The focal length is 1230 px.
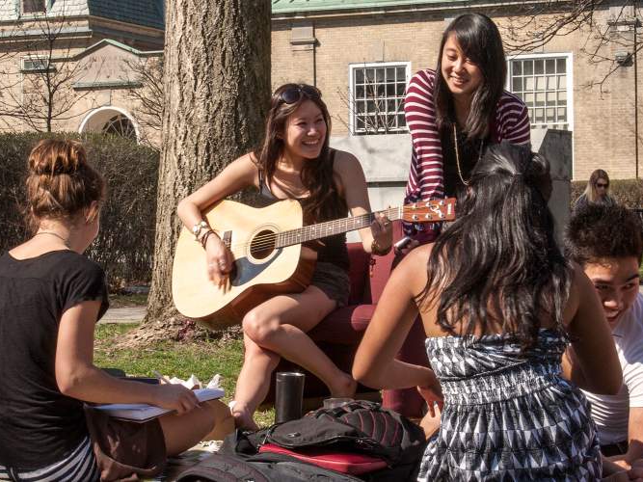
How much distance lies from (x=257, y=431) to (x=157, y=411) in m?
0.35

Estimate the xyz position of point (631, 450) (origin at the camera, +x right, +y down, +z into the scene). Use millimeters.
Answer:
(913, 617, 3625)

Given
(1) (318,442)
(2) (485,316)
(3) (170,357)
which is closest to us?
(2) (485,316)

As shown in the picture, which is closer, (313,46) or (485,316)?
(485,316)

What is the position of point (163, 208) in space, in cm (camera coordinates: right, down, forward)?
(-106, -22, 826)

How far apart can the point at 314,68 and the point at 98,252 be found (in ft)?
66.0

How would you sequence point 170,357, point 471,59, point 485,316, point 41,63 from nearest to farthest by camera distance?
point 485,316
point 471,59
point 170,357
point 41,63

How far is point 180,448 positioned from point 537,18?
27.5 meters

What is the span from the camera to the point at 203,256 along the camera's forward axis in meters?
5.63

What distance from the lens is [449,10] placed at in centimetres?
3193

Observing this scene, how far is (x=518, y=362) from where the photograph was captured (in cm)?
313

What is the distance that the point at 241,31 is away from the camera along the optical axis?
8097 millimetres

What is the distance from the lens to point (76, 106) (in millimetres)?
34257

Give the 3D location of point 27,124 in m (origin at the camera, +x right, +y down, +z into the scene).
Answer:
(-7.65, -3.02, 31.92)

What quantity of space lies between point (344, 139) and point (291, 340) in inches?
189

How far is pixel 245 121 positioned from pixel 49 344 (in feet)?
14.6

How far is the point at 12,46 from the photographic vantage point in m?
29.9

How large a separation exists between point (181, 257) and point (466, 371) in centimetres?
285

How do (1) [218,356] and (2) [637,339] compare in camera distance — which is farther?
(1) [218,356]

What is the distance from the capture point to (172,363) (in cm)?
759

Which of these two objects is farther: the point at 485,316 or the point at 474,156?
the point at 474,156

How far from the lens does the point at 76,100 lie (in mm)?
33165

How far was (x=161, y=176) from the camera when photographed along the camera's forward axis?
8.30m
